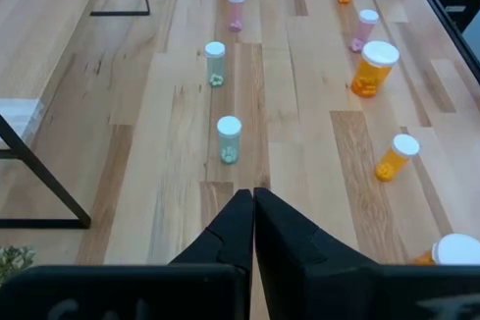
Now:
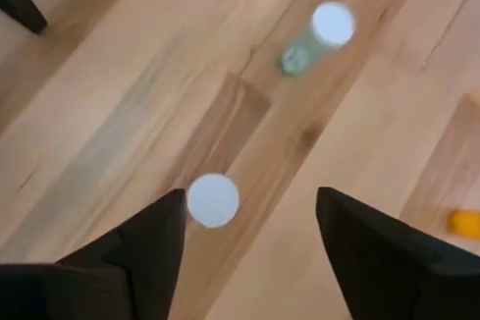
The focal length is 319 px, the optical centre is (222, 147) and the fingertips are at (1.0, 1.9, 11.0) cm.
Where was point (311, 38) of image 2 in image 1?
[227, 139]
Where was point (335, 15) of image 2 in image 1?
[228, 121]
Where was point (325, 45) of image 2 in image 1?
[233, 136]
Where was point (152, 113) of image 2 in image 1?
[172, 228]
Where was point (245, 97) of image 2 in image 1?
[216, 188]
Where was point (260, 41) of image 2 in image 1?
[206, 158]
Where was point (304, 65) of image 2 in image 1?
[234, 152]
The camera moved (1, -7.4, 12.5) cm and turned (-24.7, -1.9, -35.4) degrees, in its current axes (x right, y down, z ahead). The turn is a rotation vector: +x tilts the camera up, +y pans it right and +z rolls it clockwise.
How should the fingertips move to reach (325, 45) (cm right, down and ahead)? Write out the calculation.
Same point in image 1: (233, 136)
Lens distortion: small
Without the rotation = (233, 136) rotated by (24.7, 1.9, 35.4) degrees = (294, 10)
Parallax in y = 10 - 45 = -35 px
Pixels from centre = 10 - 147 = -137 px
Depth = (focal length * move down - pixels from centre * move ahead) / parallax = (319 * (-7.4) - (-137) * 12.5) / (-35) = (-2360.6 - (-1712.5)) / (-35) = -648.1 / (-35) = 18.5 cm
Right of the camera = (x - centre x) * depth / focal length = (325 - 222) * 18.5 / 319 = 6.0 cm
Down from the camera = (y - centre y) * depth / focal length = (45 - 147) * 18.5 / 319 = -5.9 cm
Offset = (right, down, depth) - fingertips = (6.0, -5.9, 18.5) - (1.0, 1.9, 11.0) = (5.0, -7.8, 7.5) cm
Between the fingers? no
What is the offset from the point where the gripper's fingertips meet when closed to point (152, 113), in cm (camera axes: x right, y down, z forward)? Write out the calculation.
Same point in image 1: (172, 228)
Lens distortion: small
Without the rotation = (172, 228) rotated by (24.7, 1.9, 35.4) degrees = (186, 56)
Parallax in y = 56 - 113 = -57 px
Pixels from centre = 56 - 147 = -91 px
Depth = (focal length * move down - pixels from centre * move ahead) / parallax = (319 * (-7.4) - (-91) * 12.5) / (-57) = (-2360.6 - (-1137.5)) / (-57) = -1223.1 / (-57) = 21.5 cm
Right of the camera = (x - centre x) * depth / focal length = (152 - 222) * 21.5 / 319 = -4.7 cm
Down from the camera = (y - centre y) * depth / focal length = (113 - 147) * 21.5 / 319 = -2.3 cm
Offset = (right, down, depth) - fingertips = (-4.7, -2.3, 21.5) - (1.0, 1.9, 11.0) = (-5.7, -4.2, 10.5) cm
Between the fingers? no
